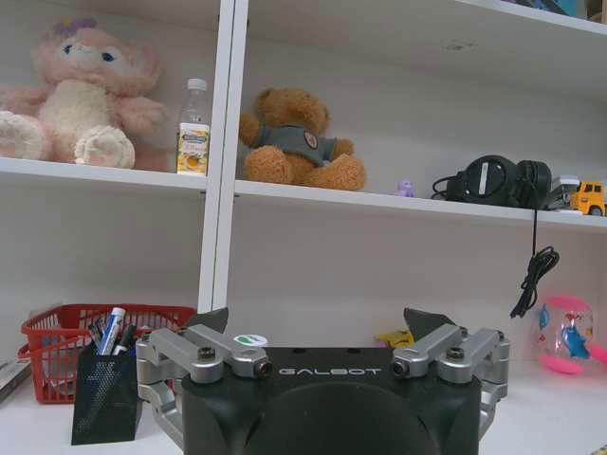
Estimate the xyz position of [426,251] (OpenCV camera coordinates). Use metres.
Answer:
(0.290, 0.048, 0.852)

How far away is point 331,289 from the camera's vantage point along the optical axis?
807mm

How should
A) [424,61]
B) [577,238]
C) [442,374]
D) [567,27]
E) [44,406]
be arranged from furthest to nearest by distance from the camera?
[577,238] > [424,61] > [567,27] > [44,406] > [442,374]

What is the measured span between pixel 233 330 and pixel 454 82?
2.449 feet

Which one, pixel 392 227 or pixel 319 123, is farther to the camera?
pixel 392 227

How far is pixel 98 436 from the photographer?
1.495 ft

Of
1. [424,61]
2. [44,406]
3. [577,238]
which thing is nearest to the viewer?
[44,406]

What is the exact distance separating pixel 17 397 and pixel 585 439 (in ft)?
2.81

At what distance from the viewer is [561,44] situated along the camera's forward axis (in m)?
0.70

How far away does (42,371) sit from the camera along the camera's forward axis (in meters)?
0.53

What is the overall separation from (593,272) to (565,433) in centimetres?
55.3

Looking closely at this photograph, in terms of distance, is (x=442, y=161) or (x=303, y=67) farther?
(x=442, y=161)

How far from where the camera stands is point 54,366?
53.2cm

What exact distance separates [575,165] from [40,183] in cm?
117.4

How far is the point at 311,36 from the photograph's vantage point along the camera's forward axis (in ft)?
2.42

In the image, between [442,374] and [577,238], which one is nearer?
[442,374]

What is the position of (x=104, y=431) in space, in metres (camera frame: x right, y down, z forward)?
(-0.242, 0.250, 0.457)

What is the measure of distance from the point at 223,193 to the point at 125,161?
0.484ft

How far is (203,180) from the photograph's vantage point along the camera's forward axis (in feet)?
1.69

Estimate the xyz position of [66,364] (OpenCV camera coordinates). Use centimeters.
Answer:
(-33.8, 19.5, 53.5)

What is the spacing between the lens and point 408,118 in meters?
0.84

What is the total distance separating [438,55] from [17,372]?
97.1 cm

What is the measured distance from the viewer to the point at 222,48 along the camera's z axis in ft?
1.70
